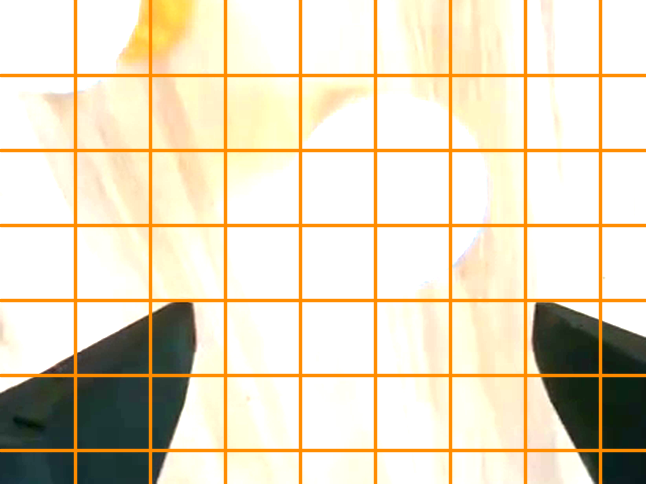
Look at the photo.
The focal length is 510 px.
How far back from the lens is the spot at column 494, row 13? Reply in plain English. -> That's 16.0 cm.
